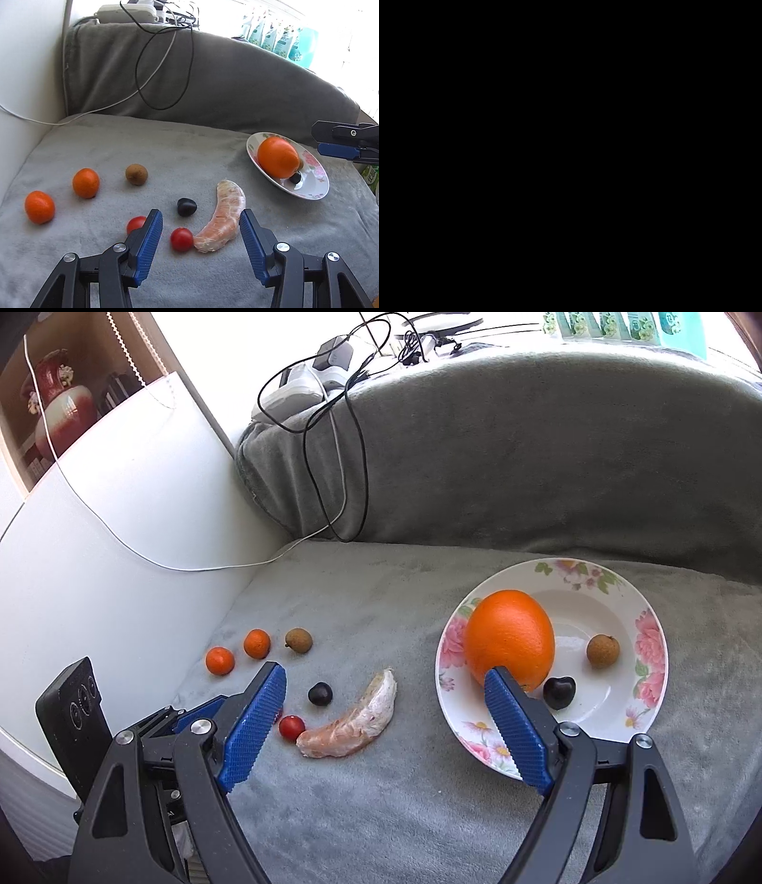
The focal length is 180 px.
please estimate depth for the longan at (x=136, y=173) Answer: 0.215 metres
From the camera's point of view, which is nearer: the spot at pixel (x=275, y=48) or the dark cherry at (x=186, y=206)? Answer: The dark cherry at (x=186, y=206)
Determine whether the peeled citrus segment at (x=226, y=218) or the floral plate at (x=317, y=190) is closer to the camera. Answer: The peeled citrus segment
Which sits further from the lens, the spot at pixel (x=230, y=248) or the spot at pixel (x=94, y=62)? Answer: The spot at pixel (x=94, y=62)
